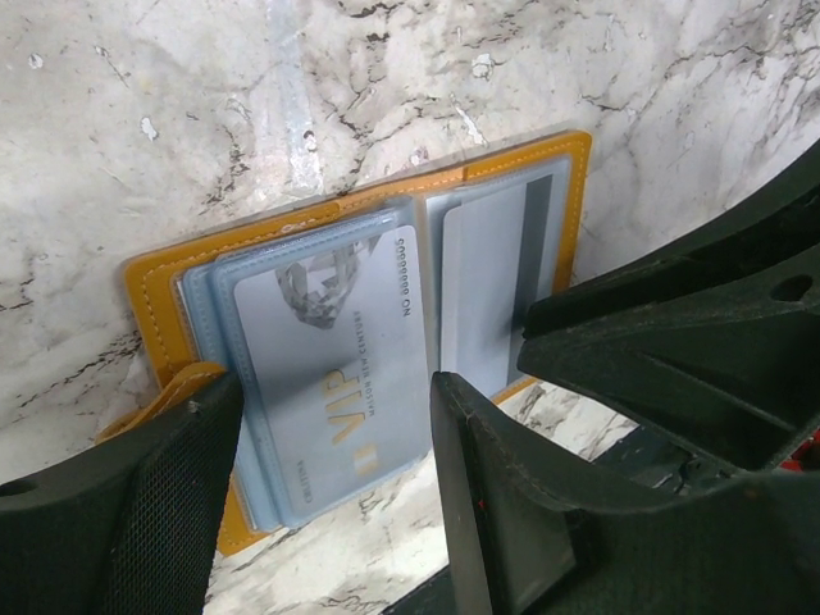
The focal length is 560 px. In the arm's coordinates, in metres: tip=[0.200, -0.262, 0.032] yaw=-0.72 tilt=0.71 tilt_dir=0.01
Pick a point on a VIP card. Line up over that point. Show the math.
VIP card: at (327, 320)
Where the gripper would land: (315, 366)
Gap right in the image ≈ 0.004 m
Gap up in the image ≈ 0.014 m
Image right, in the arm's axes = (cos(yaw), sin(yaw)) = (cos(-0.72), sin(-0.72)) = (0.752, -0.659)
Image up, in the arm's axes = (-sin(yaw), cos(yaw)) = (0.659, 0.752)
Move = gap right × image right + gap up × image up = 0.004 × (0.752, -0.659) + 0.014 × (0.659, 0.752) = (0.012, 0.008) m
New position = tip + move = (0.200, -0.262) + (0.012, 0.008) = (0.212, -0.254) m
Length of the move = √(0.012² + 0.008²) = 0.014 m
Lined up before the move (within 0.02 m)? 0.014 < 0.02, so yes
